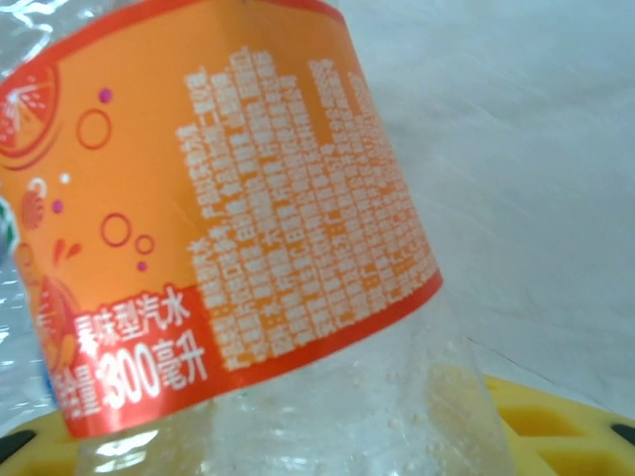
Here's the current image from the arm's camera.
**What's the depth to the surface at column 93, row 54? (Unit: cm)**
Around 5.9 centimeters.

**How far is the surface at column 228, row 215 away from the surface at column 463, row 267? (Unit: cm)**
Around 16.1 centimeters.

**What is the distance between the camera and the surface at column 339, row 198? (Unit: cm)**
Around 6.5 centimeters.

